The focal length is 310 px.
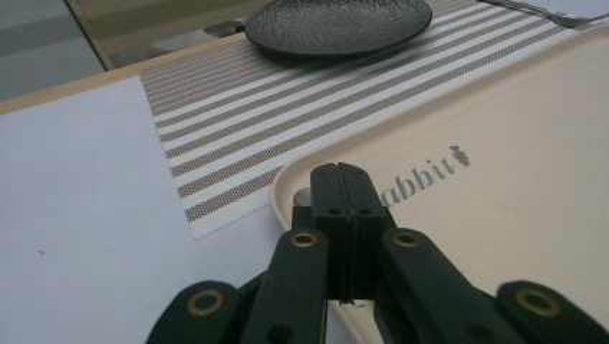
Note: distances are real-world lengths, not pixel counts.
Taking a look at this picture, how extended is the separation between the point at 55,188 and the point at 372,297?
24.1 cm

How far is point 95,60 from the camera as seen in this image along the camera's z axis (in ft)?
3.77

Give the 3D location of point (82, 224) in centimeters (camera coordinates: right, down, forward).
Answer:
(-14.0, 3.3, 19.4)

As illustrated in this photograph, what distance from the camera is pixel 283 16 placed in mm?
379

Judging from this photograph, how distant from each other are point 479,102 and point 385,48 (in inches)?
3.73

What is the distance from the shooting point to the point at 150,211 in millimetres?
196

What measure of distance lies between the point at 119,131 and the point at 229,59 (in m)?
0.14

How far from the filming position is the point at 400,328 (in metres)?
0.07

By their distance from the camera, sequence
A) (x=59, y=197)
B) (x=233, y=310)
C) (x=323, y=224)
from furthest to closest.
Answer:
1. (x=59, y=197)
2. (x=323, y=224)
3. (x=233, y=310)

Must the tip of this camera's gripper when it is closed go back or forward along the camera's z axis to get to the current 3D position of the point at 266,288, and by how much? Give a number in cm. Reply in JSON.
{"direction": "back", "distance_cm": 5.7}

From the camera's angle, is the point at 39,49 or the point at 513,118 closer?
the point at 513,118

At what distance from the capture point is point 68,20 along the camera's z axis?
3.432 feet

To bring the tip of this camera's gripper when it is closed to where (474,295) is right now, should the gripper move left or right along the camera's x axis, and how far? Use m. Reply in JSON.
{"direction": "right", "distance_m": 0.020}

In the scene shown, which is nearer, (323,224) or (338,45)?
(323,224)

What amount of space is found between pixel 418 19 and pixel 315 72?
0.437 ft

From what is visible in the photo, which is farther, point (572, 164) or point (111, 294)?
point (572, 164)

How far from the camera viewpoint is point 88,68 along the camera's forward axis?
115.1 cm

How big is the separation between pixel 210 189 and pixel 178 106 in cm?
11.9

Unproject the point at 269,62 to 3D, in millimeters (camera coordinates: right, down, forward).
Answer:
(-38, -117, 332)

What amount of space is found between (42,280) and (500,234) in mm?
245

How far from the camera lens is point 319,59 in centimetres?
32.3

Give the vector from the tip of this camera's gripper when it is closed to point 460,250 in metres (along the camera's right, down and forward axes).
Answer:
(0.068, 0.032, 0.042)

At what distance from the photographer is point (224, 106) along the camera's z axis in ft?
0.91

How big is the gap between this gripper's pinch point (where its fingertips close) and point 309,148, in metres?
0.11

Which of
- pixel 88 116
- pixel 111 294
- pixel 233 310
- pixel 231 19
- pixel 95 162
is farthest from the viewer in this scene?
pixel 231 19

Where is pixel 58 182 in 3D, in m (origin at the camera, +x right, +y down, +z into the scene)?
(-0.179, 0.008, 0.224)

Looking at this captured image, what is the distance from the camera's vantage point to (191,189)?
206 mm
